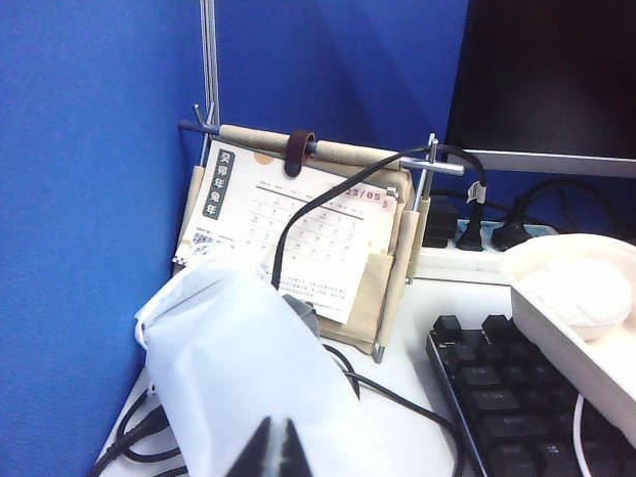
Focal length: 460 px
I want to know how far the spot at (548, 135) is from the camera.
~385 mm
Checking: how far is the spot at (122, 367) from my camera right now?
~312 mm
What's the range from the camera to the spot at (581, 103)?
~373 mm
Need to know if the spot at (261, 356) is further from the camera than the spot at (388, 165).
No
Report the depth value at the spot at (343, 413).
~246 mm
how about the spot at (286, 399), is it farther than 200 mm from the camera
Yes
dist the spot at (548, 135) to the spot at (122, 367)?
~371 mm
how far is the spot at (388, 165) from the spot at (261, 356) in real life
~174 mm
